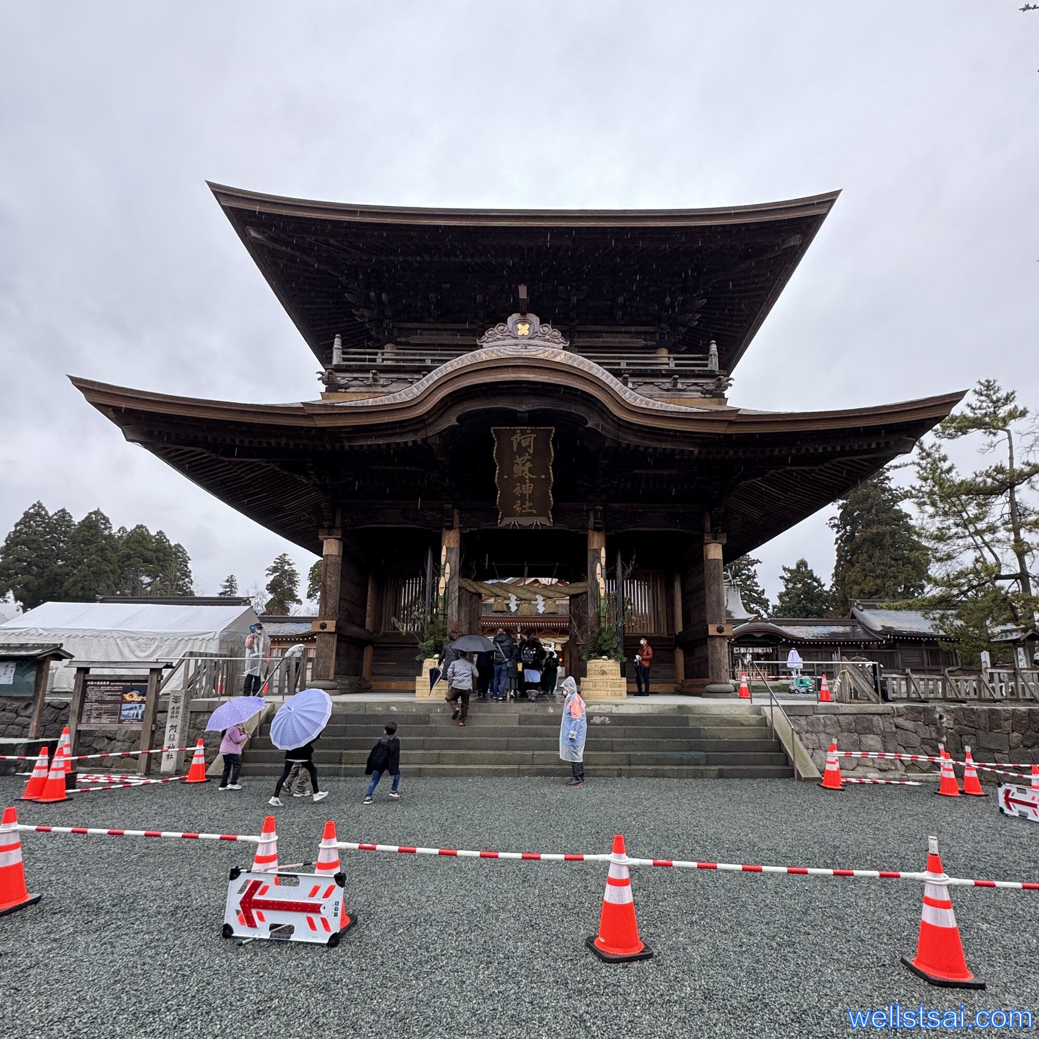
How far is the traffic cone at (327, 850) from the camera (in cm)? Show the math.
Edge pixels: (330, 820), (326, 874)
True size ≈ 33.0 cm
Apparent size = √((330 − 326)² + (874 − 820)²) = 54 px
Focal length ≈ 610 px
Distance = focal length × true size ÷ apparent size = 610 × 33.0 ÷ 54 = 372.8 cm
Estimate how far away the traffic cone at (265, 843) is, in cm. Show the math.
Edge pixels: (266, 816), (266, 871)
True size ≈ 33.3 cm
Apparent size = 871 − 816 = 55 px
Distance = focal length × true size ÷ apparent size = 610 × 33.3 ÷ 55 = 369.3 cm
